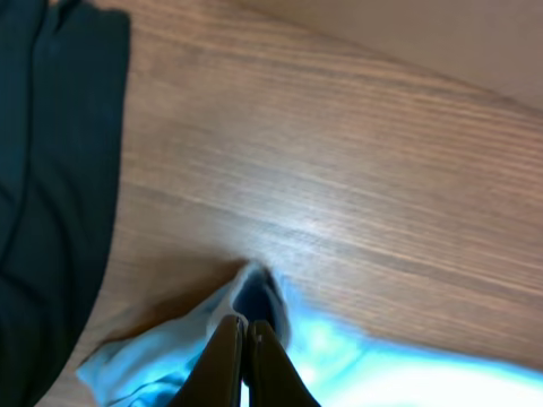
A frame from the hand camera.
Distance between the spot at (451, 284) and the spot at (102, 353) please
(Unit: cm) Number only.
28.5
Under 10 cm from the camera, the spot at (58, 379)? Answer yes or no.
No.
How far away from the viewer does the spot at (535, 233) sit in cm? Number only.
33.6
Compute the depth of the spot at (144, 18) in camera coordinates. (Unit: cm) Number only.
28.7
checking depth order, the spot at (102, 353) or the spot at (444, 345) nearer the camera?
spot at (102, 353)
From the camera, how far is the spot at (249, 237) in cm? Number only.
29.0
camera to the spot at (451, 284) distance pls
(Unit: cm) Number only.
31.8
